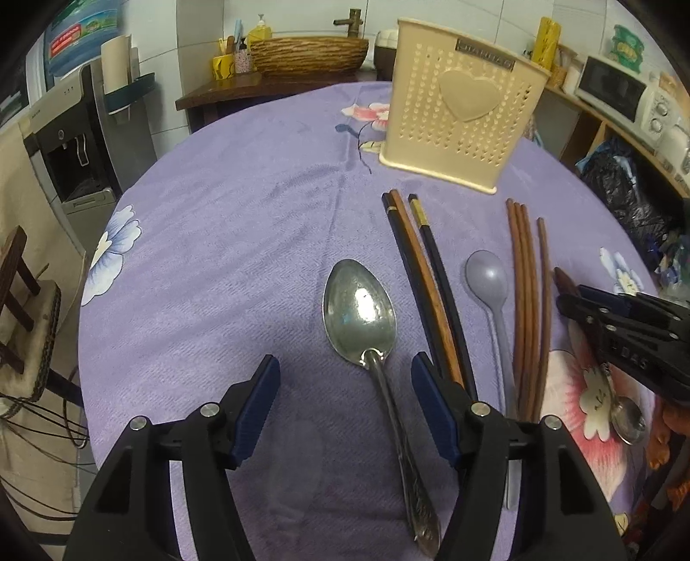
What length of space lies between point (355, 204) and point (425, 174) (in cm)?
9.6

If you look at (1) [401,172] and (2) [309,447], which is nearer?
(2) [309,447]

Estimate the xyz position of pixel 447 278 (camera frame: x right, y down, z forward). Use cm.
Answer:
(6.7, -0.8, 16.6)

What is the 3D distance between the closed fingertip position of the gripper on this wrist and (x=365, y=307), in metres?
0.028

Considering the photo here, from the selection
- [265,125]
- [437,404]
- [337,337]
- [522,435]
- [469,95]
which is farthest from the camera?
[265,125]

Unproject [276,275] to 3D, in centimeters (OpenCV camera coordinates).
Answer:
(-4.2, -0.9, 15.5)

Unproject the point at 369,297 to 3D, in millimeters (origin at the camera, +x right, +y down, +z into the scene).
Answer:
(12, 4, 134)

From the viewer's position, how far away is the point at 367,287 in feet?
0.446

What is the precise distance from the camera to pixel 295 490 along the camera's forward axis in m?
0.090

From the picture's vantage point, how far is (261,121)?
0.993 feet

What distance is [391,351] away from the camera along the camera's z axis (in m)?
0.134

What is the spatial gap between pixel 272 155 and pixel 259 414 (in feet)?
0.805

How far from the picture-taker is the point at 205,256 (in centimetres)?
15.9

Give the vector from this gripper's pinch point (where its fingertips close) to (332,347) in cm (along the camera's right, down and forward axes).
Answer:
(-0.7, -0.6, 0.2)

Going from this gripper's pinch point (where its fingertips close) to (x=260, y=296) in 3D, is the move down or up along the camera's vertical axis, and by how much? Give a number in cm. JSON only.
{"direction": "up", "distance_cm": 3.1}

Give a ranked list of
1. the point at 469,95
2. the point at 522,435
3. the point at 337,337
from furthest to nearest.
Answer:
the point at 469,95, the point at 337,337, the point at 522,435

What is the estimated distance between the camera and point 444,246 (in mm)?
182

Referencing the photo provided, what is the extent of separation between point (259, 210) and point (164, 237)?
80 mm

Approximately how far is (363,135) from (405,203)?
14.3cm

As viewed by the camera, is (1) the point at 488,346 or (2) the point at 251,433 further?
(1) the point at 488,346

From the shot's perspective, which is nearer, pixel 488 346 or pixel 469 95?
pixel 488 346

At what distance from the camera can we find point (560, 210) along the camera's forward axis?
0.831ft

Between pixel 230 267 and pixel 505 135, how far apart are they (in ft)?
0.852

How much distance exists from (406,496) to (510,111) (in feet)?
0.950

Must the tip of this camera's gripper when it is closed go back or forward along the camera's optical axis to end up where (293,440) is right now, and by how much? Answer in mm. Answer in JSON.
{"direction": "back", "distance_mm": 27}

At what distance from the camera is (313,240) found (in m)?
0.173

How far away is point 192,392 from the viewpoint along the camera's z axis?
0.110 m
